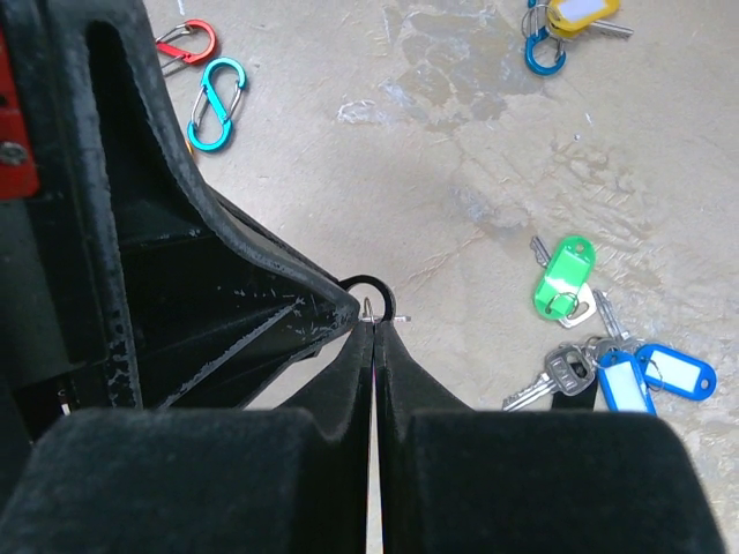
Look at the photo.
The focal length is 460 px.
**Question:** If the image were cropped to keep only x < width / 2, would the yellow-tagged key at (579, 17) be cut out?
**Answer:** Yes

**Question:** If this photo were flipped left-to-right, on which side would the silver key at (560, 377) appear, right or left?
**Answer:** Left

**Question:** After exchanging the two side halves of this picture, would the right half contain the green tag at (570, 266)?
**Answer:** No

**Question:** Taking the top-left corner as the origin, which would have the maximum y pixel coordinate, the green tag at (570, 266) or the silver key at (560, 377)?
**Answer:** The silver key

